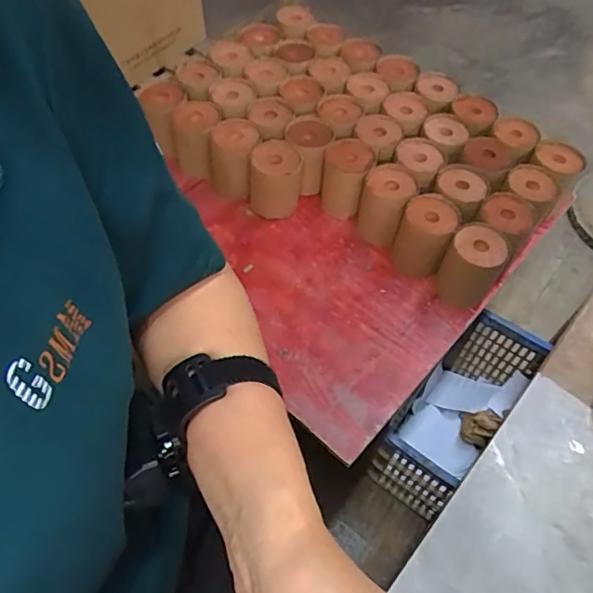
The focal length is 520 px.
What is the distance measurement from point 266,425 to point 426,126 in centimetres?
77.0

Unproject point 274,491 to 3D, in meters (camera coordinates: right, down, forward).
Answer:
(-0.011, 0.094, 0.251)

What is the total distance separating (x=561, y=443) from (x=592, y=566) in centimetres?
9.4

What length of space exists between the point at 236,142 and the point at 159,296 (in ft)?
1.962

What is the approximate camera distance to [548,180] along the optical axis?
0.832 m

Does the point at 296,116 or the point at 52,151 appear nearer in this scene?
the point at 52,151

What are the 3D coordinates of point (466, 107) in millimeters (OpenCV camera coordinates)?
(305, -340, 933)

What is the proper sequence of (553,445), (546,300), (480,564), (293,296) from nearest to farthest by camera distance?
(480,564), (553,445), (293,296), (546,300)

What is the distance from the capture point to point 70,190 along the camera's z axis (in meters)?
0.216

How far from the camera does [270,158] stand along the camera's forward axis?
0.846 meters

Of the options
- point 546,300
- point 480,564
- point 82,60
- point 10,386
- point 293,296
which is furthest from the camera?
point 546,300

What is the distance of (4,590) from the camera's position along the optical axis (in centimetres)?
20.6

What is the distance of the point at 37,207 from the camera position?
8.06 inches

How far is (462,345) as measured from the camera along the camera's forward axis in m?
1.144

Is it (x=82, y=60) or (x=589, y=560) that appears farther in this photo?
(x=589, y=560)

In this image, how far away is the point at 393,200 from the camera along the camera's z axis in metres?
0.826

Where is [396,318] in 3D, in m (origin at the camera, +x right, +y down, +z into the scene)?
(0.157, 0.034, 0.816)

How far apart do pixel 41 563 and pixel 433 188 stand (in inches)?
29.39

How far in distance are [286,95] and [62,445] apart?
0.842m

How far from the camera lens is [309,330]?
790mm

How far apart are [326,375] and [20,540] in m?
0.569

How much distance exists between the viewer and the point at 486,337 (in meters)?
1.075

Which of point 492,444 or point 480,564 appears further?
point 492,444
